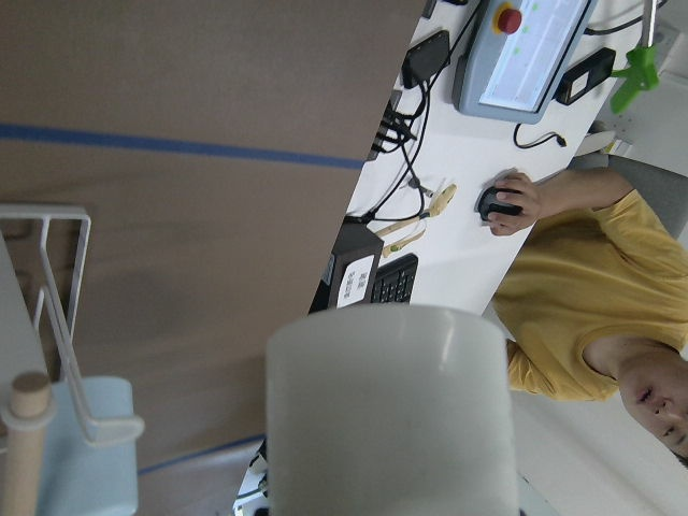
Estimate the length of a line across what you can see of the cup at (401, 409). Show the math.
Real size ≈ 6.7 cm
Edges: (266, 409), (511, 409)
Size in pixels = 511 − 266 = 245 px
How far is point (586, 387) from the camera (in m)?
1.167
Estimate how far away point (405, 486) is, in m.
0.111
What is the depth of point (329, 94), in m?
0.420
